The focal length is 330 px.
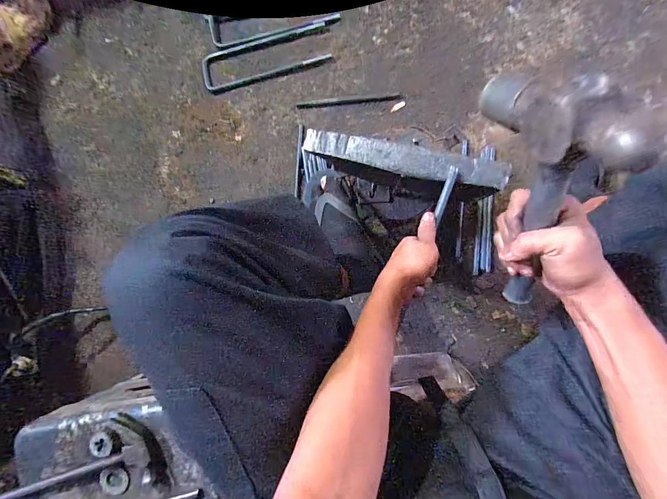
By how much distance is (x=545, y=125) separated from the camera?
232mm

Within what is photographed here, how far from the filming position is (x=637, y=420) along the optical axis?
0.926ft

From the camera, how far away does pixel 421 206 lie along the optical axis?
0.64 meters

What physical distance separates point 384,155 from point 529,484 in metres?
0.43

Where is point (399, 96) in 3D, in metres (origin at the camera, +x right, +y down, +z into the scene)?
(0.176, -0.407, 0.869)

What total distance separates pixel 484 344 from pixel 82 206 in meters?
1.14

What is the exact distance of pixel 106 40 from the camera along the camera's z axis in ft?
3.22

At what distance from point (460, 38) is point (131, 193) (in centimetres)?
99.0

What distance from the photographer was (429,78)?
0.87 metres

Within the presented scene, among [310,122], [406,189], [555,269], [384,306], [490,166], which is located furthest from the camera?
[310,122]

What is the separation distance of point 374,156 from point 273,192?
0.43 meters

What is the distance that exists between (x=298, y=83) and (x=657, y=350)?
906mm

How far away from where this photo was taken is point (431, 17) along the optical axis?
0.89 meters

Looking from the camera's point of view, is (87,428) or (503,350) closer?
(87,428)

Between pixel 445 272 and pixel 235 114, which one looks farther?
pixel 235 114

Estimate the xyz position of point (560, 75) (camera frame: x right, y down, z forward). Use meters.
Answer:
(0.564, -0.432, 0.813)

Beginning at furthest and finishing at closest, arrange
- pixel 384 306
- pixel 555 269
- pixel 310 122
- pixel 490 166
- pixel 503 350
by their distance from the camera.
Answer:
pixel 310 122 → pixel 503 350 → pixel 490 166 → pixel 384 306 → pixel 555 269

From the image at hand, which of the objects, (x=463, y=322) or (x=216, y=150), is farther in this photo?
(x=216, y=150)

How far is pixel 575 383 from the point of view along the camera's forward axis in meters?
0.35

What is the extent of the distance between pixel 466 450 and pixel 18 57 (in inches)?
56.19

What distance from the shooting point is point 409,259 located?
0.40 metres

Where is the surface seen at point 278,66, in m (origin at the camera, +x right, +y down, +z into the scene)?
(-0.153, -0.509, 0.909)

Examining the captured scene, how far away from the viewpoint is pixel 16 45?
3.095ft
